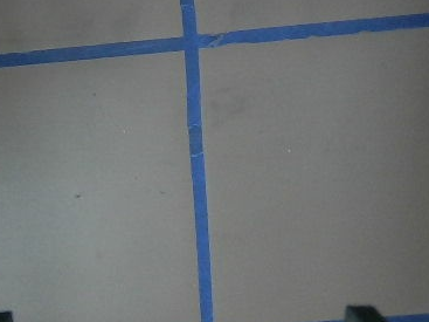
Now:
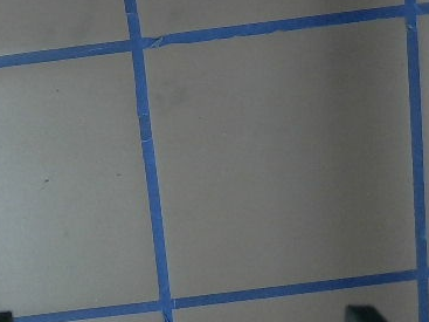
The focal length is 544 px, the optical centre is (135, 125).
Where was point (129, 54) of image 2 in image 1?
[181, 53]
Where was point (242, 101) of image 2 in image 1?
[313, 113]
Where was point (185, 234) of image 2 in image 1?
[234, 261]
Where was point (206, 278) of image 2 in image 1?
[255, 308]
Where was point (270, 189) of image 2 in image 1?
[337, 214]
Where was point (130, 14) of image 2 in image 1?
[185, 6]
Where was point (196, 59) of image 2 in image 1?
[262, 62]
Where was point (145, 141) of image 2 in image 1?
[195, 155]
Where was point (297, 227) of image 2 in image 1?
[364, 258]
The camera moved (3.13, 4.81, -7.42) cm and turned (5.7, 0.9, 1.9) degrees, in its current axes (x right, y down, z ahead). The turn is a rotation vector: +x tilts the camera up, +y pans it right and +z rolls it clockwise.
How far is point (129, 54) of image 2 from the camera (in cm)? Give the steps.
Same point in image 1: (181, 53)
Lens distortion: small
Without the rotation = (181, 53) rotated by (-5.7, -0.9, -1.9) degrees = (171, 106)
Parallax in y = 106 - 54 = 52 px
Pixels from centre = 106 - 125 = -19 px
Depth = (focal length * move down - pixels from centre * move ahead) / parallax = (544 * 4.81 - (-19) * (-7.42)) / 52 = (2616.64 - 140.98) / 52 = 2475.66 / 52 = 47.6 cm
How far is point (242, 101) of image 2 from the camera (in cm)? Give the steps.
Same point in image 1: (313, 113)
Lens distortion: small
Without the rotation = (313, 113) rotated by (-5.7, -0.9, -1.9) degrees = (304, 161)
Parallax in x = 304 - 242 = 62 px
Pixels from centre = 304 - 135 = 169 px
Depth = (focal length * move right - pixels from centre * move ahead) / parallax = (544 * 3.13 - 169 * (-7.42)) / 62 = (1702.72 - (-1253.98)) / 62 = 2956.7 / 62 = 47.7 cm
